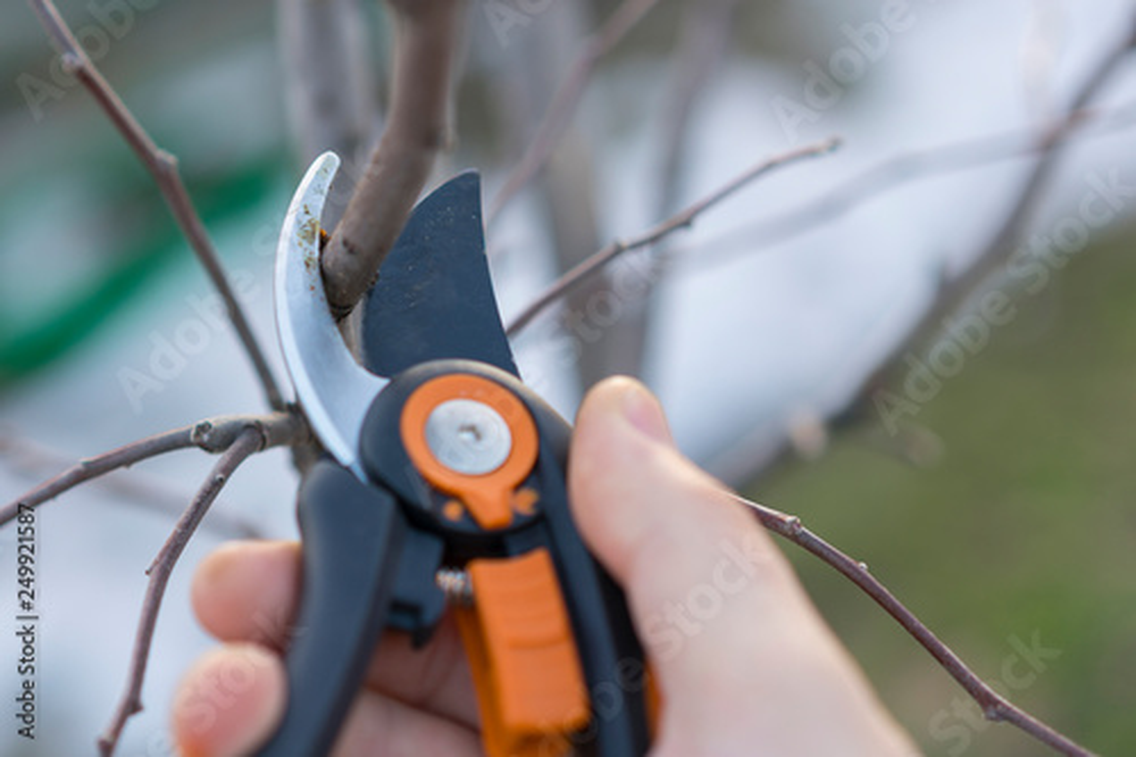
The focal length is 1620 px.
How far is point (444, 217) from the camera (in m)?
0.309
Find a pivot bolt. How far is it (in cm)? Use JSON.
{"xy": [469, 437], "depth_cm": 29.0}
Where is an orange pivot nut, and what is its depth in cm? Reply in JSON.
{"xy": [478, 483], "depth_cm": 28.7}
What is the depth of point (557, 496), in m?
0.290
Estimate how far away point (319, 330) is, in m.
0.289
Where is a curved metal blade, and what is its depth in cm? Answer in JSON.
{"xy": [316, 328], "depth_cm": 28.8}
